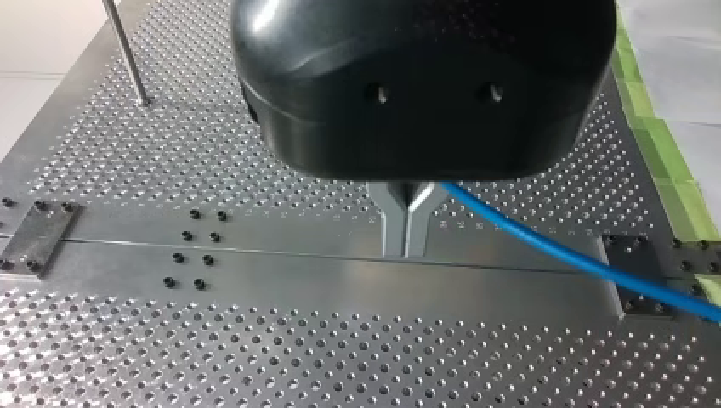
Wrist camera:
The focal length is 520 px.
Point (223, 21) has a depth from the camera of 84.4 cm.
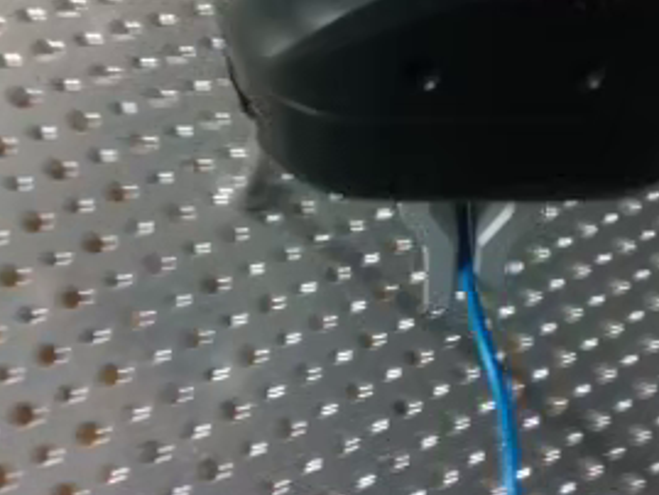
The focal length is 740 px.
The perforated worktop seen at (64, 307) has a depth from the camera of 25.5 cm.
